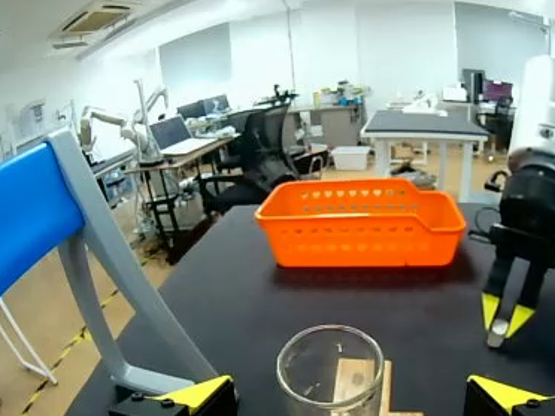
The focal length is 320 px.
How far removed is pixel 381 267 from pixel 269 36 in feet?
18.023

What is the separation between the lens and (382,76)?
14.959ft

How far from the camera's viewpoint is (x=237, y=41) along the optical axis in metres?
5.145

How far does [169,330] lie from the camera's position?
226mm

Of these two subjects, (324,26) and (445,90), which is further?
(324,26)

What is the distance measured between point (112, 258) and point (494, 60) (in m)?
5.735

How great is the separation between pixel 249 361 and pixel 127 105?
20.082 feet

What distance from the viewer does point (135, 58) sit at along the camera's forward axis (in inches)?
210.93

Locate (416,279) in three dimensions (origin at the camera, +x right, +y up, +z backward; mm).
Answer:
(186, -94, -387)

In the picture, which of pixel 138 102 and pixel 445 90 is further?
pixel 138 102

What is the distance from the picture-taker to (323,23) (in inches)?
176.83

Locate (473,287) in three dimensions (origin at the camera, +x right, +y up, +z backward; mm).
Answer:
(255, -98, -347)

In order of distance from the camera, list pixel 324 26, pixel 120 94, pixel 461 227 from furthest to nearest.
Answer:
pixel 120 94
pixel 324 26
pixel 461 227

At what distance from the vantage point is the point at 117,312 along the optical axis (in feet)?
5.885

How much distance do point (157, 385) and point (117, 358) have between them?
0.057 m

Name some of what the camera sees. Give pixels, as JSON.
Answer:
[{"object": "clear test tube", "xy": [333, 407]}]

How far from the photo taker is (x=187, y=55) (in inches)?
216.61

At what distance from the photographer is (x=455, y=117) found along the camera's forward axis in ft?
6.832
